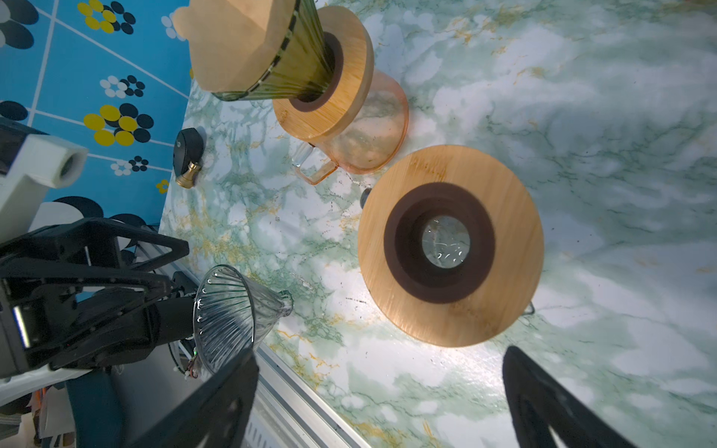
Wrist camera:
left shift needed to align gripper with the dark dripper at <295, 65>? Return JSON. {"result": true}
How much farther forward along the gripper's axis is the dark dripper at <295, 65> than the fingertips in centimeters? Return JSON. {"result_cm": 11.3}
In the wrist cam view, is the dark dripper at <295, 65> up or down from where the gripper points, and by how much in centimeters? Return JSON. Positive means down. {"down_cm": -9.7}
